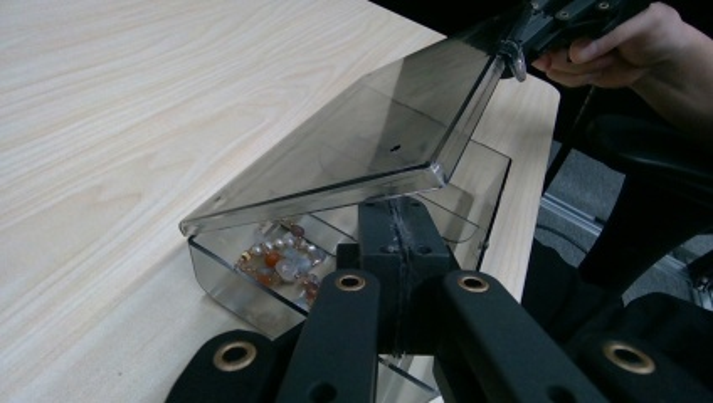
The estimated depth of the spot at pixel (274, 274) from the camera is 8 inches.
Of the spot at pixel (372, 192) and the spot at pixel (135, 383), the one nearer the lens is the spot at pixel (372, 192).
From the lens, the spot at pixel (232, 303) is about 7 inches away.
